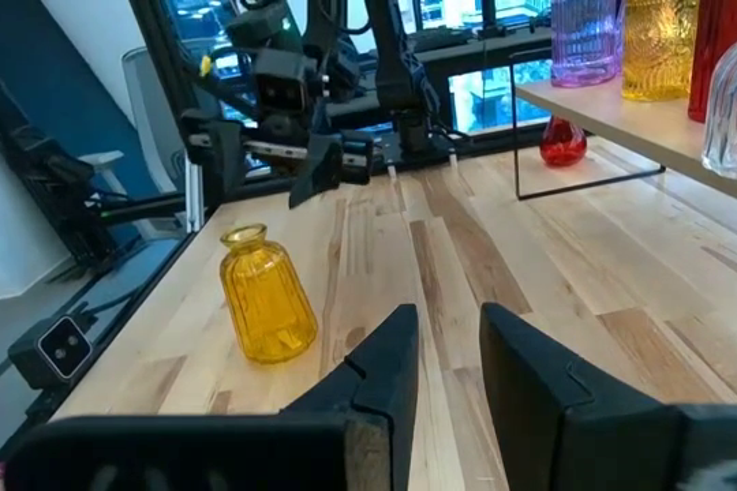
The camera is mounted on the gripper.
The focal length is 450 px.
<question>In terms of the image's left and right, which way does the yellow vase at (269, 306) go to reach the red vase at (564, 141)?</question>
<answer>right</answer>
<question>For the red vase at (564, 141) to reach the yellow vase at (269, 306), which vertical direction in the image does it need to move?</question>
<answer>down</answer>
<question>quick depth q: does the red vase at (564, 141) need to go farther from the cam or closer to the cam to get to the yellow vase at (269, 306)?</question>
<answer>closer</answer>
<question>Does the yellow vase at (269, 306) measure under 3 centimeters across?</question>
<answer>No.</answer>
